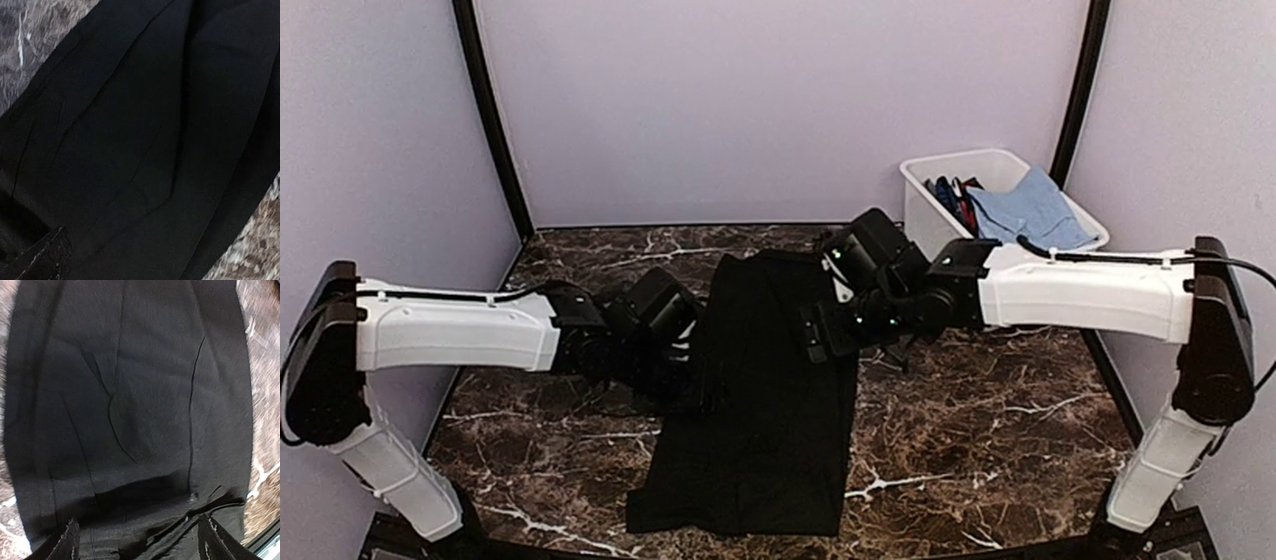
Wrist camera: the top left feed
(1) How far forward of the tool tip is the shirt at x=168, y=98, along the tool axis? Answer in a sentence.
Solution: In the pointing direction, the distance still to close between the jaws and the shirt at x=168, y=98 is 0.157 meters.
